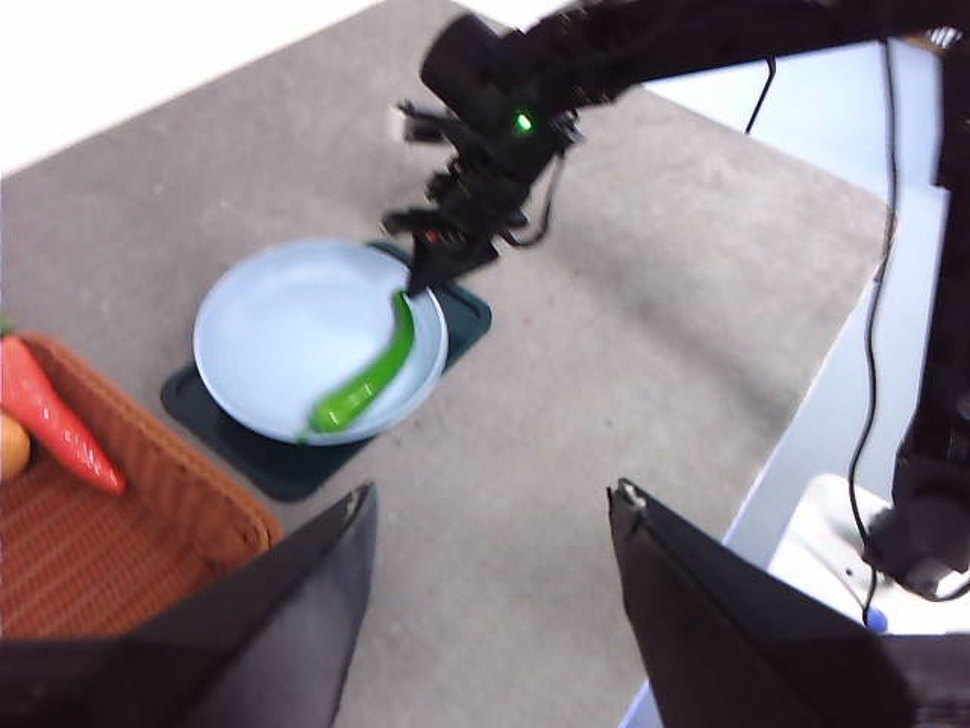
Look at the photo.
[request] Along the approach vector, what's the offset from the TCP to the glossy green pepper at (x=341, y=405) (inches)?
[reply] 15.5 in.
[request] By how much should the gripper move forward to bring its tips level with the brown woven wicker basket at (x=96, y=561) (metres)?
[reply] 0.277 m.
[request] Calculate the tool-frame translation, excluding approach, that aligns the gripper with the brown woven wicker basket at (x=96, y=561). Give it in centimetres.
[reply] 27.1 cm left, then 21.7 cm down.
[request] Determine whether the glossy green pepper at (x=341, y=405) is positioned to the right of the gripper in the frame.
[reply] No.
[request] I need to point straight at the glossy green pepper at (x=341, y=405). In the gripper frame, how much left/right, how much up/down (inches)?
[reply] 4.9 in left, then 6.0 in down.
